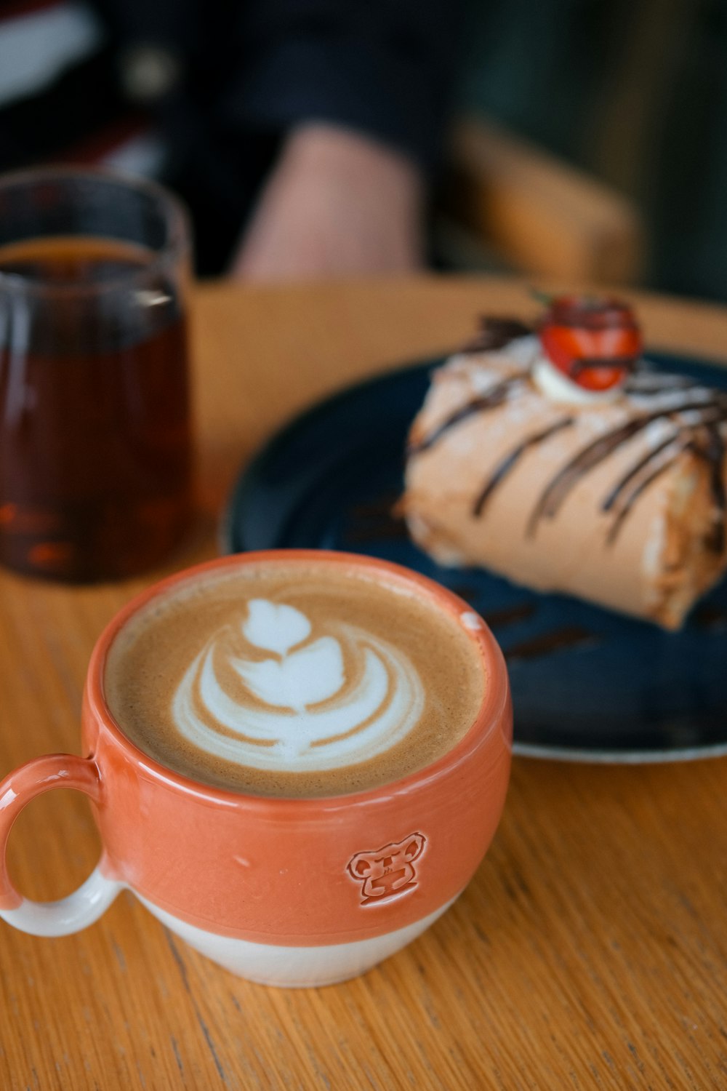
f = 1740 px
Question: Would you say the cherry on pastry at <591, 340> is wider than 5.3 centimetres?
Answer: Nope

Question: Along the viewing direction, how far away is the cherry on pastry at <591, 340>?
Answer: 43.6 centimetres

